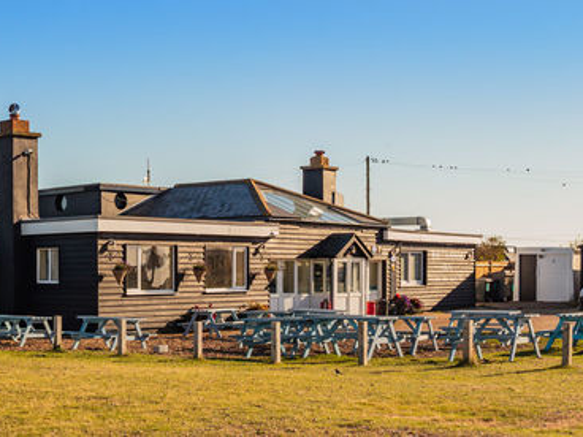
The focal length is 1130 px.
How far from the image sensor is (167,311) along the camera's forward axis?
25037 mm

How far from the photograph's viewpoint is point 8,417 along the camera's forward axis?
430 inches

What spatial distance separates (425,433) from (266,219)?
58.5 ft

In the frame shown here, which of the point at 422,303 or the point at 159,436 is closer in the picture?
the point at 159,436

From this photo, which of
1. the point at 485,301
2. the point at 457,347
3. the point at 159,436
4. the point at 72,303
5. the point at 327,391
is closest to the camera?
the point at 159,436

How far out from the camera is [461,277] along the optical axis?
3675 centimetres

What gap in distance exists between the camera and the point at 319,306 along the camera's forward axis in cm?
2904

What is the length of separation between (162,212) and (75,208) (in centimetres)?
242

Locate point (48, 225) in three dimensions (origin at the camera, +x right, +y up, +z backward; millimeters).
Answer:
(-5296, -156, -24297)

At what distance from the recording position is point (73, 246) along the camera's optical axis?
24029mm

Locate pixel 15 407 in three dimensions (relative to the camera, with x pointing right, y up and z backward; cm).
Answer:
(-286, -197, -1151)

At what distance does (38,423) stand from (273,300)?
17608 mm

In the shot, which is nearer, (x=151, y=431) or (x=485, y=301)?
(x=151, y=431)

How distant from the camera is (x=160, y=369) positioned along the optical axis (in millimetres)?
16082

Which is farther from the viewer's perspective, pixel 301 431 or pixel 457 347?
pixel 457 347

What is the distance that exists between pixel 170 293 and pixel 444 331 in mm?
7471

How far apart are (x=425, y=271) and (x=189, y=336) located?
13.2m

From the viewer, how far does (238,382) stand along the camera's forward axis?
46.4 feet

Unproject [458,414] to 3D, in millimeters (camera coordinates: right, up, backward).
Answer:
(1676, -1975, -11630)

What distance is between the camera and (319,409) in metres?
11.7

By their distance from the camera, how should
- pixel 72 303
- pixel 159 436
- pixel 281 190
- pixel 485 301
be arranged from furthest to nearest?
pixel 485 301 > pixel 281 190 > pixel 72 303 > pixel 159 436

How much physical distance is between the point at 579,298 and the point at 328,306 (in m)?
10.3

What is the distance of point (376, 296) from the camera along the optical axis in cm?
3181
